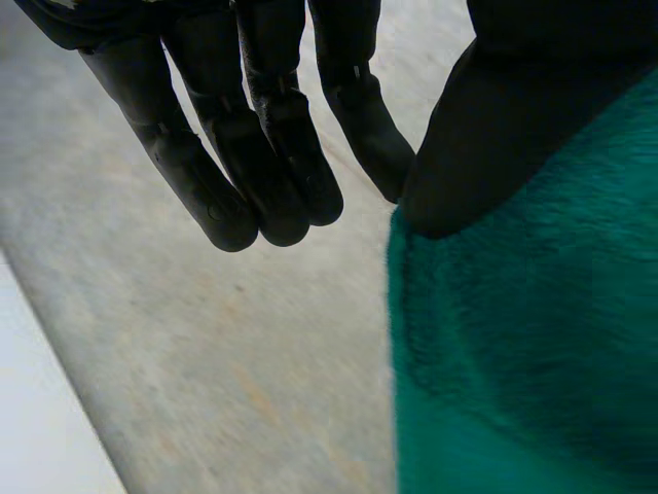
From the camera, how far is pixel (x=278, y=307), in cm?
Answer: 59.8 cm
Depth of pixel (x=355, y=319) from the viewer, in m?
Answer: 0.573 m
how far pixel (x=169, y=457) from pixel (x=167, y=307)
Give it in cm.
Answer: 21.6 cm
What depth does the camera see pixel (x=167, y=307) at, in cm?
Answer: 63.3 cm
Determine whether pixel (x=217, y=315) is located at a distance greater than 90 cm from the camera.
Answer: No
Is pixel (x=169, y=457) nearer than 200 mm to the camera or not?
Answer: No
